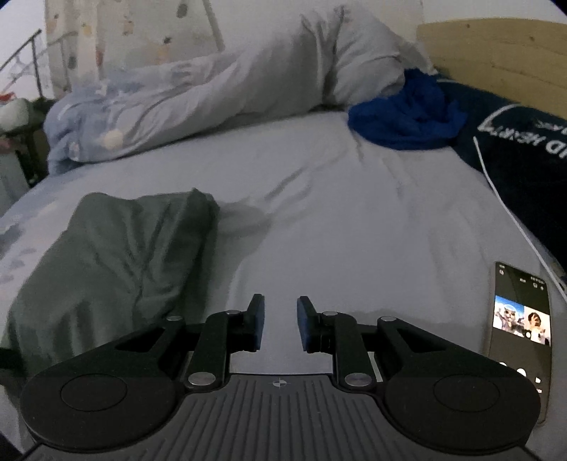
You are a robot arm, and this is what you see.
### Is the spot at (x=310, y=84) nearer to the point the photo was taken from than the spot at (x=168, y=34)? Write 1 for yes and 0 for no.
1

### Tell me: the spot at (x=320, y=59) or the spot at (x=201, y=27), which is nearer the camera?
spot at (x=320, y=59)

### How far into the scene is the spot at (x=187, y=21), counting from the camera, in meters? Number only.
0.983

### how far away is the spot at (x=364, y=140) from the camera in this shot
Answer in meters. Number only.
0.545

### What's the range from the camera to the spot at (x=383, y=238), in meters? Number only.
0.269

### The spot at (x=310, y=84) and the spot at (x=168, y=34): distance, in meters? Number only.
0.966

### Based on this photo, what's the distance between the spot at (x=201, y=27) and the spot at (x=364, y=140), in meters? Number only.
1.152

